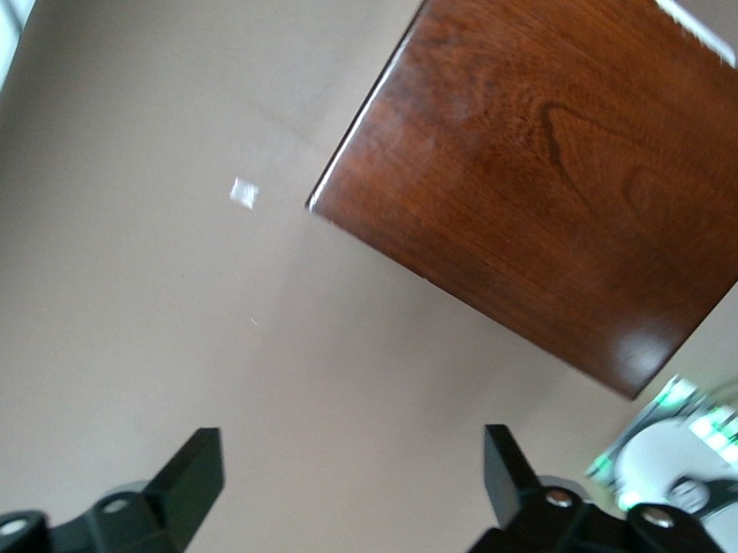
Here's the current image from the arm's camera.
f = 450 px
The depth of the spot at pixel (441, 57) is 12.4 inches.
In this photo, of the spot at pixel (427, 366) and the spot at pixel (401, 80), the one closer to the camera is the spot at pixel (401, 80).
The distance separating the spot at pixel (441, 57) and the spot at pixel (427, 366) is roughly 15.9 inches.
